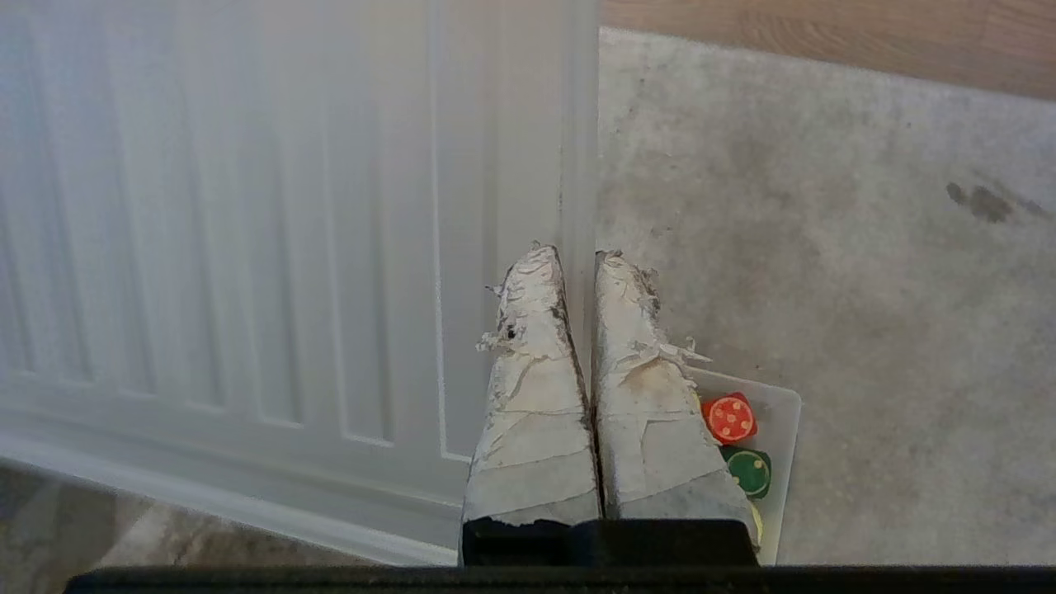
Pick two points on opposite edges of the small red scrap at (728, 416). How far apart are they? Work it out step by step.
Physical size ≈ 4.9 cm
Edges: (722, 397), (737, 440)
Apparent size = sqrt((737 - 722)^2 + (440 - 397)^2) = 46 px
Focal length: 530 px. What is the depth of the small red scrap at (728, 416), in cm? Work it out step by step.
Depth = focal length * physical size / apparent size = 530 * 4.9 / 46 = 56.5 cm
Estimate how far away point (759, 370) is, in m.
0.645
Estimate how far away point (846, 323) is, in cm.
64.2
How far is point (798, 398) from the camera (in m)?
0.562
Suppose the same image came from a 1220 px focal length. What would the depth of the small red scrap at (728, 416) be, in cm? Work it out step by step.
Depth = focal length * physical size / apparent size = 1220 * 4.9 / 46 = 130.0 cm
